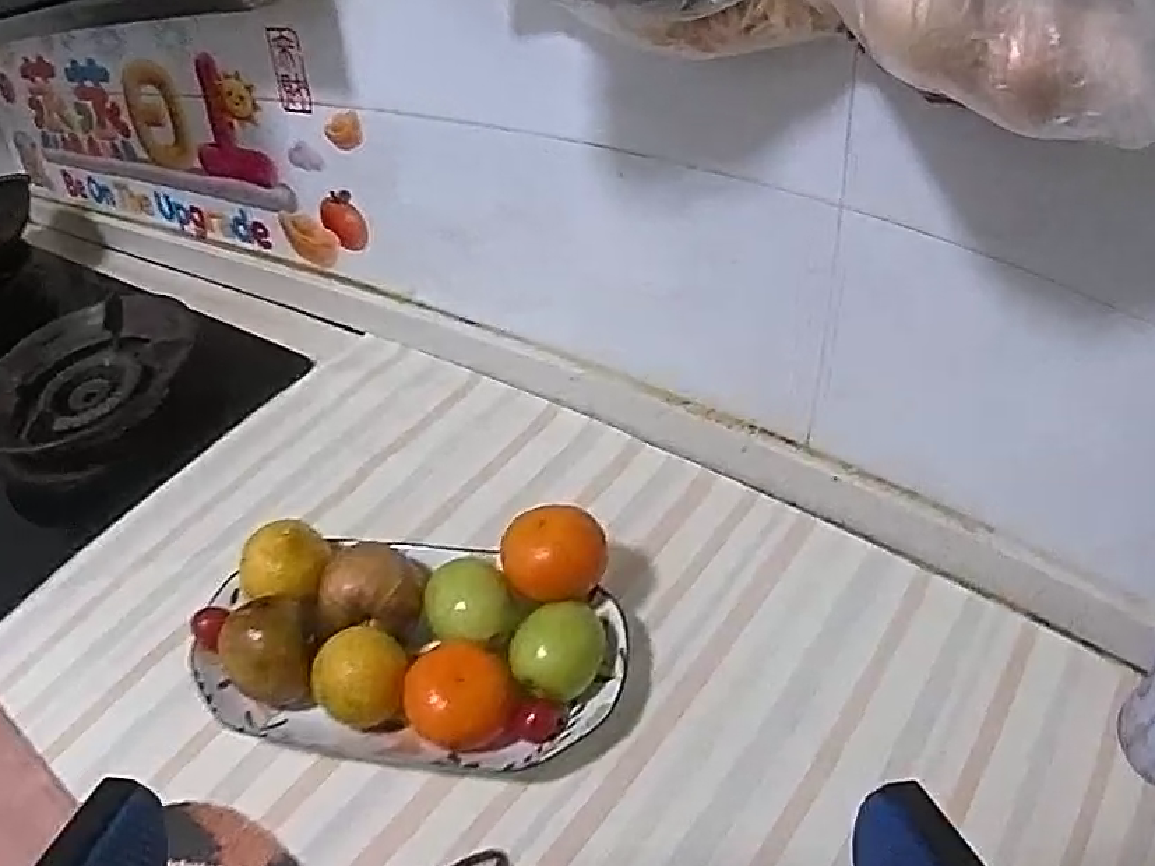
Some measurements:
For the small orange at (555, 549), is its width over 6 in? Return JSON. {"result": false}
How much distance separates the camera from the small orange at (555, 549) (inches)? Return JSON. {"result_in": 19.9}
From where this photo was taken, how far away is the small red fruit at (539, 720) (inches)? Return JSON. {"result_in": 18.9}
